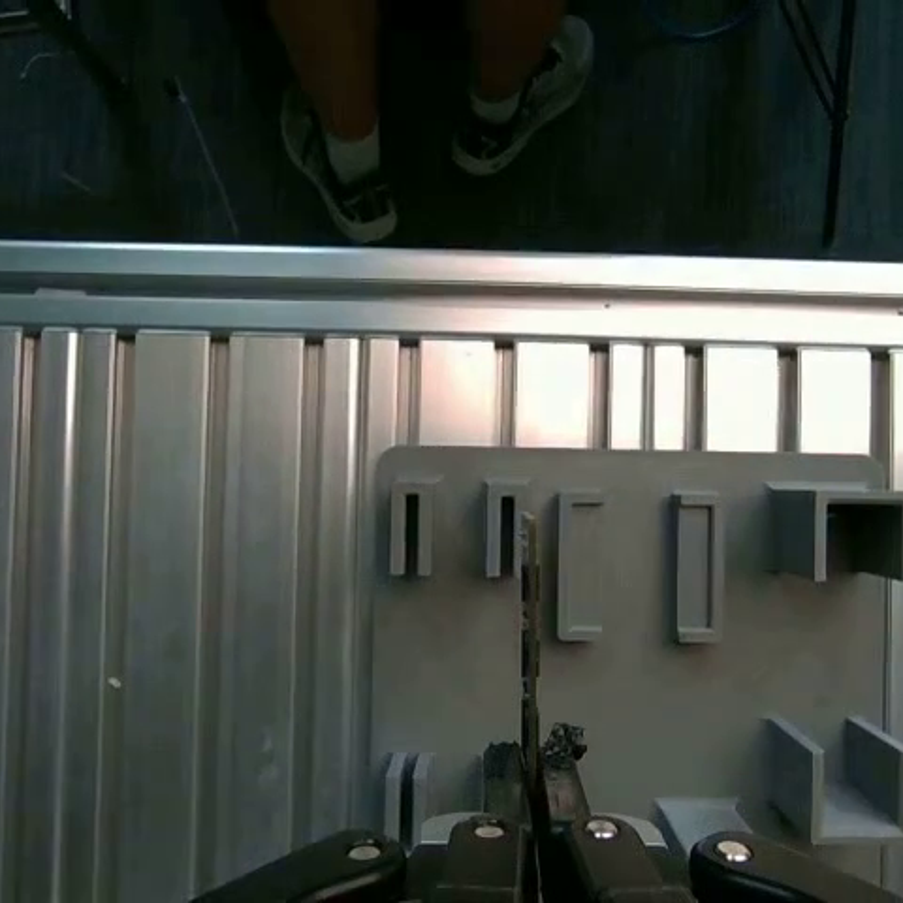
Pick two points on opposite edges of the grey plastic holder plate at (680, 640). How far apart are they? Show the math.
Physical span ≈ 20.7 cm
Edge pixels: (375, 629), (883, 640)
Apparent span = √((883 − 375)² + (640 − 629)²) = 508 px
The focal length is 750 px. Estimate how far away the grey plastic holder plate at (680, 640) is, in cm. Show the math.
Distance = focal length × physical span / apparent span = 750 × 20.7 / 508 = 30.6 cm
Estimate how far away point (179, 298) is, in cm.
31.0
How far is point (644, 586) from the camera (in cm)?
30.0
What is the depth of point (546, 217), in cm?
111.2
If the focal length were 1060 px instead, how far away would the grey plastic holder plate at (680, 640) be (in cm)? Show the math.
Distance = focal length × physical span / apparent span = 1060 × 20.7 / 508 = 43.2 cm
